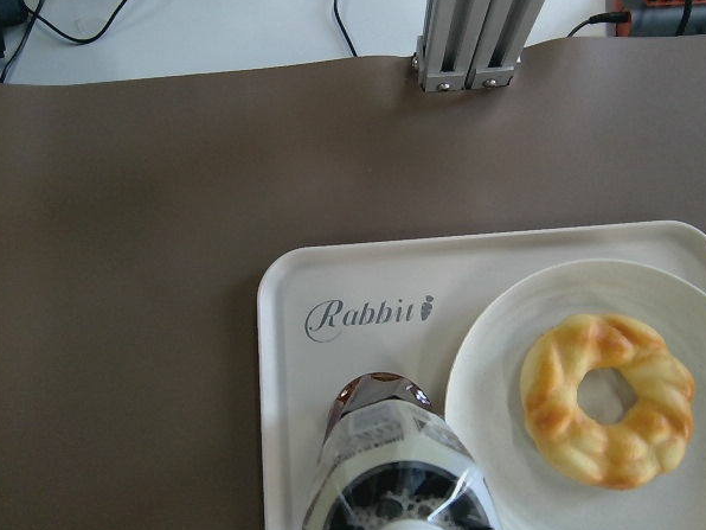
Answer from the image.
depth of the spot at pixel (460,270): 36.9 cm
range offset the spot at pixel (589,17) behind the spot at pixel (395,172): 12.0 cm
camera depth of the spot at pixel (654,167): 37.5 cm
the spot at pixel (92,193) depth: 39.3 cm
camera range to the spot at pixel (103,403): 36.8 cm
